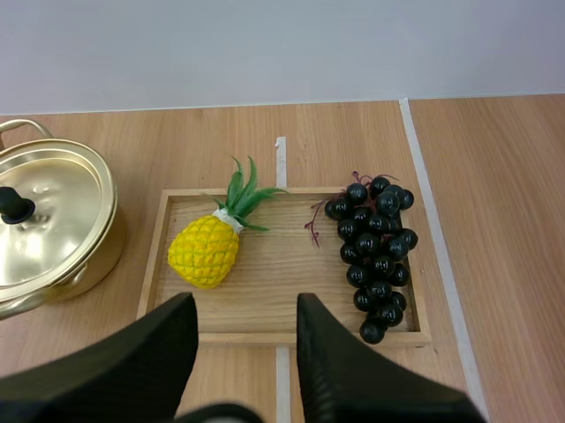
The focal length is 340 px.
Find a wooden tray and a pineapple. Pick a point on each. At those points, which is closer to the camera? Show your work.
Wooden tray: at (281, 264), depth ≈ 34.5 cm
Pineapple: at (203, 251), depth ≈ 29.3 cm
Depths: 29.3 < 34.5
Closer to the camera: pineapple
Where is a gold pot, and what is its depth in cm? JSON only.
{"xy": [62, 219], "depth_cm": 30.6}
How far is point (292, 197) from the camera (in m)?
0.373
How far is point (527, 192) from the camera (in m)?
0.379
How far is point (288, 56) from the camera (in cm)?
39.8
